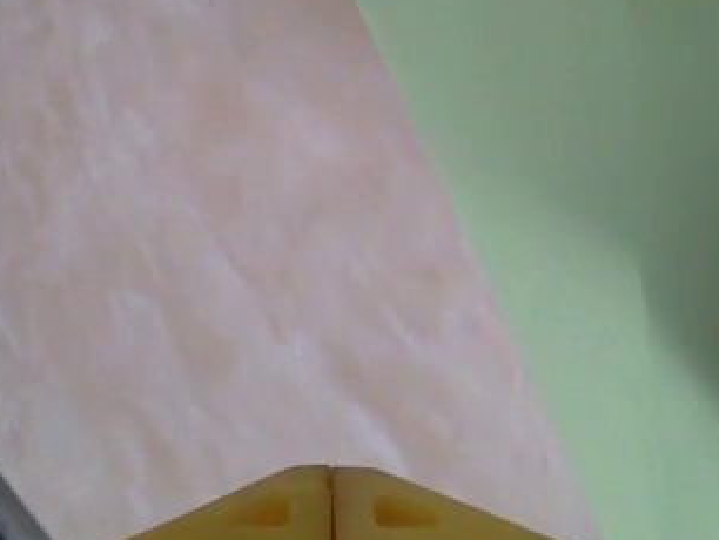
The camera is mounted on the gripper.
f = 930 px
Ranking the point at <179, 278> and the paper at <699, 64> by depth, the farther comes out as the point at <179, 278>.
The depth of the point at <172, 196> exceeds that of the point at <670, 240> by 8 centimetres.
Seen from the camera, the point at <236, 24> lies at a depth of 17 centimetres.
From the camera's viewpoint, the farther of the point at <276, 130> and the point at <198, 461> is the point at <198, 461>.
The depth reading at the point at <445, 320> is 15 centimetres.
